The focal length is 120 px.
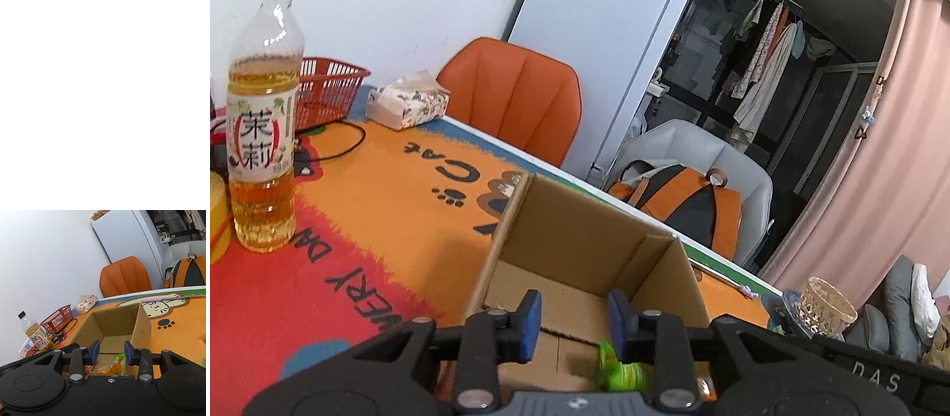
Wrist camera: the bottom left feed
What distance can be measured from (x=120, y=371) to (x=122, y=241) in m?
1.13

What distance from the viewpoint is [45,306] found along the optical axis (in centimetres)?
76.7

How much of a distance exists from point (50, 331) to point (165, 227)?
119.75 inches

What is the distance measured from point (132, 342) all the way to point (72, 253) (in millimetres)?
985

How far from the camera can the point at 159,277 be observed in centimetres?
98.9

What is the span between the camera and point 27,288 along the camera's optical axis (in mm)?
671

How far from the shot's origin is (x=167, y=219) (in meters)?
1.89

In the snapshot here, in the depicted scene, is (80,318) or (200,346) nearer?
(200,346)

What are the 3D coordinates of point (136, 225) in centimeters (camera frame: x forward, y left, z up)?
(79.9, -27.4, 77.6)

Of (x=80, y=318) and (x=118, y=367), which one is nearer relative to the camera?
(x=118, y=367)

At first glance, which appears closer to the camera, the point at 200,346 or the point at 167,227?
the point at 200,346

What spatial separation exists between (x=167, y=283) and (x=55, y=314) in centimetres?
76.9

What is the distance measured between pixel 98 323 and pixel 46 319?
468 millimetres

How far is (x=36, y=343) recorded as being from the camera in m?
0.37

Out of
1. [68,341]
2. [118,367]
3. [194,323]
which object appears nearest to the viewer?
[118,367]

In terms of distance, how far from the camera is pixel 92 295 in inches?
28.26

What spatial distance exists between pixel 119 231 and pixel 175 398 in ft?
3.94

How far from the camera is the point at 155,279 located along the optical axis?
102.2 cm

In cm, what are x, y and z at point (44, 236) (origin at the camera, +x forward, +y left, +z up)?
(72.3, 48.0, 61.1)

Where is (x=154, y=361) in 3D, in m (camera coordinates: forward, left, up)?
(0.084, -0.042, -0.040)

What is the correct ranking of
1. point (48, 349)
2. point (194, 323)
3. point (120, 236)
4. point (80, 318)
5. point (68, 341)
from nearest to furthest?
1. point (194, 323)
2. point (48, 349)
3. point (68, 341)
4. point (80, 318)
5. point (120, 236)

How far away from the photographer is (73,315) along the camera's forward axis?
2.326 ft

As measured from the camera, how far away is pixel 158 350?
0.24m
